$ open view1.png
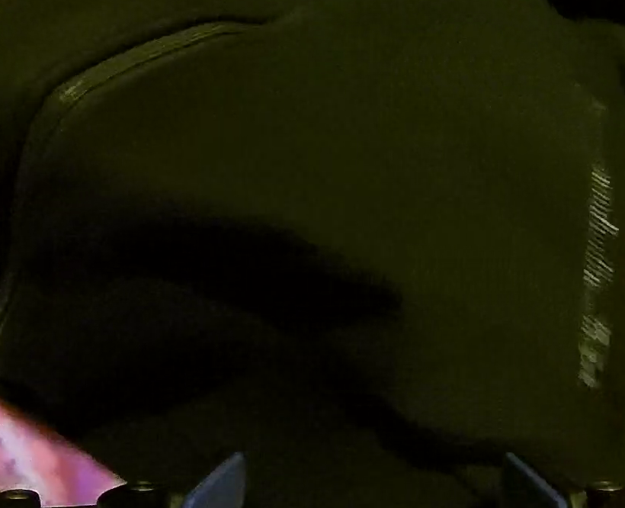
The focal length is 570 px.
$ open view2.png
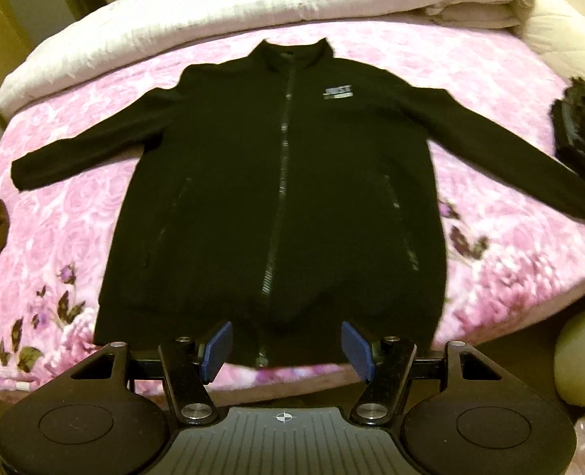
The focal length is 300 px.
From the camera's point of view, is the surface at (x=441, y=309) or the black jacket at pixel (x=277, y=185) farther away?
the black jacket at pixel (x=277, y=185)
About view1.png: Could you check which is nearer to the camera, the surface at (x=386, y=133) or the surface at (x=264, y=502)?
the surface at (x=264, y=502)
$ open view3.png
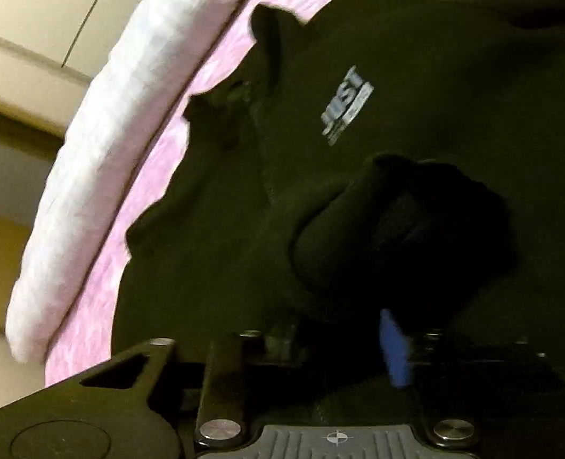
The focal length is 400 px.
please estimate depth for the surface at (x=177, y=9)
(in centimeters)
50.0cm
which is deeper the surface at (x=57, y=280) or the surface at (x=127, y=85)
the surface at (x=57, y=280)
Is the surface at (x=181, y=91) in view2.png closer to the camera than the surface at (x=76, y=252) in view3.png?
yep
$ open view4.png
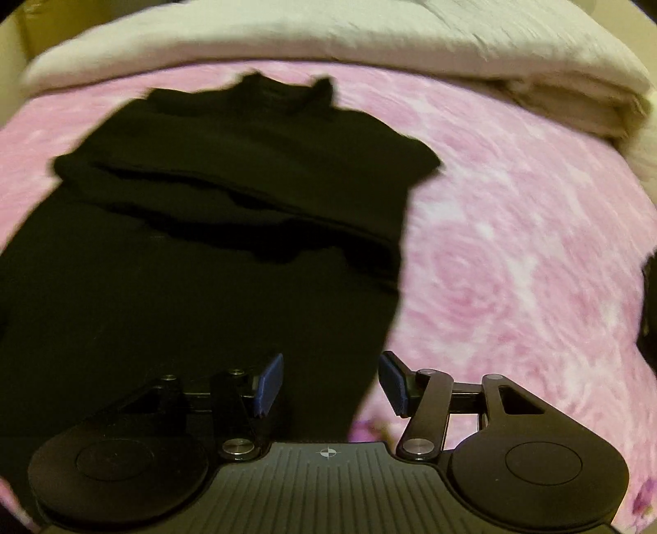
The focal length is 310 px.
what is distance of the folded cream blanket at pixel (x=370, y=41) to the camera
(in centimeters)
44.2cm
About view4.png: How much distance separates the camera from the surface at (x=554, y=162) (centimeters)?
39.4cm
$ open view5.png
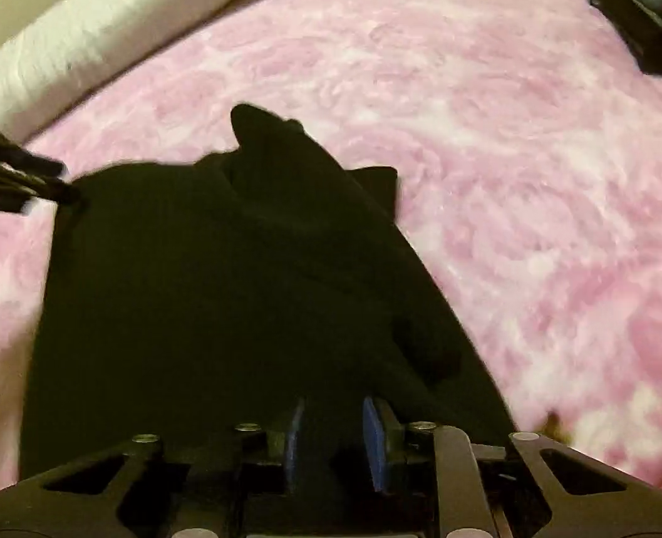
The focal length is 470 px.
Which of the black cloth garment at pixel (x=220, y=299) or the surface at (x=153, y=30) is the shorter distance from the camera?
the black cloth garment at pixel (x=220, y=299)
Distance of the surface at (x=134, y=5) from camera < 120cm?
yep
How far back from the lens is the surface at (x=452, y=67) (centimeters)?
37.9cm
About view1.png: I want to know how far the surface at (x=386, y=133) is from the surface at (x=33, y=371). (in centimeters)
14.7cm
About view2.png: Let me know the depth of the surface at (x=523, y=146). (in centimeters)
43.7cm
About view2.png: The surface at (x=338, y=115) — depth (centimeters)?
47.5cm
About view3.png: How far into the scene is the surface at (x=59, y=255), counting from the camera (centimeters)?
70.7cm
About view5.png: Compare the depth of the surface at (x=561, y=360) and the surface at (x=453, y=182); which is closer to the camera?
the surface at (x=561, y=360)
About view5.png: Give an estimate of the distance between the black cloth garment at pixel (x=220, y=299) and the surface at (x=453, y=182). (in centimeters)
17.1cm
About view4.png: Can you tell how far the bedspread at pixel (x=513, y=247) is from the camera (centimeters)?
28.9cm
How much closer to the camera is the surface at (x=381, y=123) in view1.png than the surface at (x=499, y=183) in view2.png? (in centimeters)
21.7cm
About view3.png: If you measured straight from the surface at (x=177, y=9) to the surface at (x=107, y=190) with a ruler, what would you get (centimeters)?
31.4cm
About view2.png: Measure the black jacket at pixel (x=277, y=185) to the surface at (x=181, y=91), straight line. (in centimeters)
34.0cm
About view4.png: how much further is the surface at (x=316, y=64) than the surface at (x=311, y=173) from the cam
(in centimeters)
18.5cm
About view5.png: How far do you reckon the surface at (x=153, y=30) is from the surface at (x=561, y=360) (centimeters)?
61.8cm
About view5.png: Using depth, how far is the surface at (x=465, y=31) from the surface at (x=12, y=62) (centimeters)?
60.8cm
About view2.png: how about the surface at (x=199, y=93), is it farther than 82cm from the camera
nope
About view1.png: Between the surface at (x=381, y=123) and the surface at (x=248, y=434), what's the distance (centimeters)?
11.4cm
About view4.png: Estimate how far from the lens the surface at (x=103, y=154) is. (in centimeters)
28.2cm
